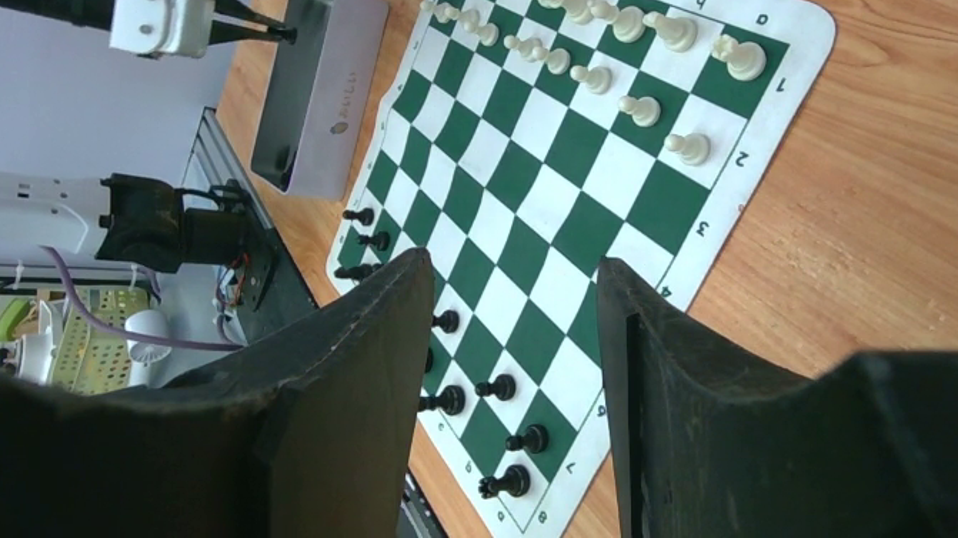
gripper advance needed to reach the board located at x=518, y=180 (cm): 17.2
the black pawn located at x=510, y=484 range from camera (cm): 34.7
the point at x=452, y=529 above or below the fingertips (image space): below
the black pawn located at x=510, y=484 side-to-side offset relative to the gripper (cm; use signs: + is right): -0.9
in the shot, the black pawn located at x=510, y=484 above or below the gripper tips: below
